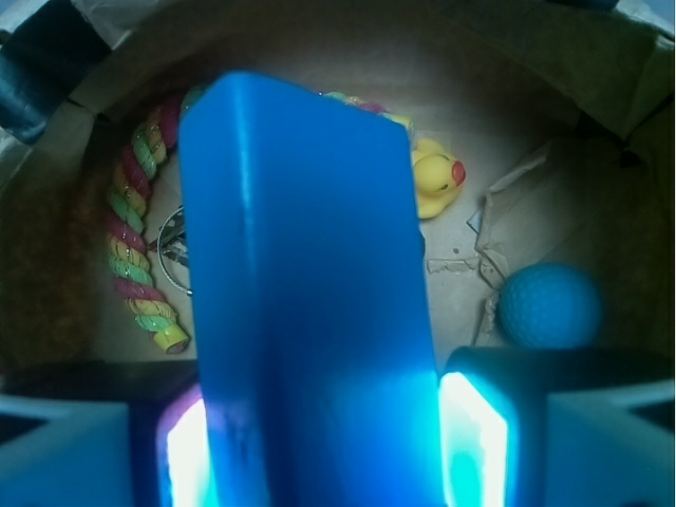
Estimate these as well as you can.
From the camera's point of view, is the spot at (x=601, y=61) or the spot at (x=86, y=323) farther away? the spot at (x=86, y=323)
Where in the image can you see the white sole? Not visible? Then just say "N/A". N/A
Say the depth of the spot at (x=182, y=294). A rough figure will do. 17 cm
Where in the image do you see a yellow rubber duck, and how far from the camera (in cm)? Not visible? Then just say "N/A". (x=434, y=179), 14 cm
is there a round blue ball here yes
